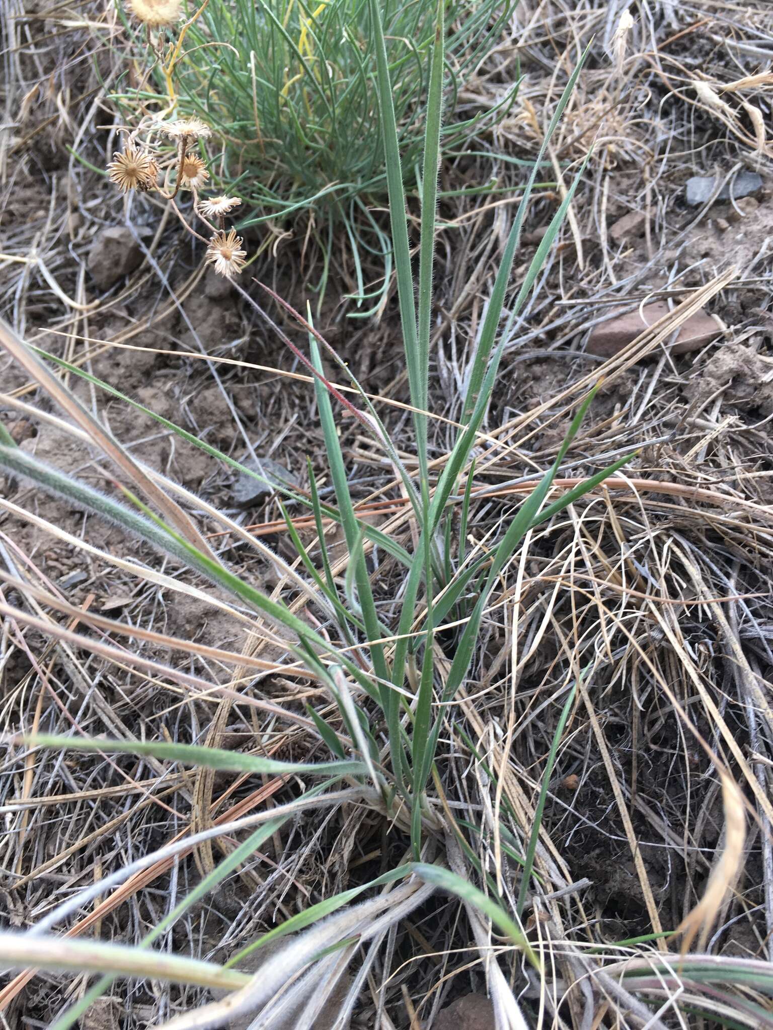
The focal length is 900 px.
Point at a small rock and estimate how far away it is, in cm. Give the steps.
Pixel: (637, 326)
Opposite edges: (591, 334), (720, 326)
Span in the image = √((720 - 591)² + (334 - 326)²) = 129 px
Real span ≈ 5.1 cm
Distance = focal length × real span / span in the image = 900 × 5.1 / 129 = 35.6 cm
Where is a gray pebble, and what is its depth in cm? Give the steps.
Pixel: (726, 190)
Opposite edges: (685, 193), (762, 182)
Span in the image = √((762 - 685)² + (193 - 182)²) = 78 px
Real span ≈ 3.2 cm
Distance = focal length × real span / span in the image = 900 × 3.2 / 78 = 36.9 cm
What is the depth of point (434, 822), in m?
0.279
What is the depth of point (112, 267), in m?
0.425
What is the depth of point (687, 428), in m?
0.331
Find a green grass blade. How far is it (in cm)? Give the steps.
Pixel: (510, 258)
Opposite edges: (461, 418), (588, 48)
Span in the image = √((588 - 461)² + (418 - 48)²) = 391 px
Real span ≈ 11.9 cm
Distance = focal length × real span / span in the image = 900 × 11.9 / 391 = 27.4 cm
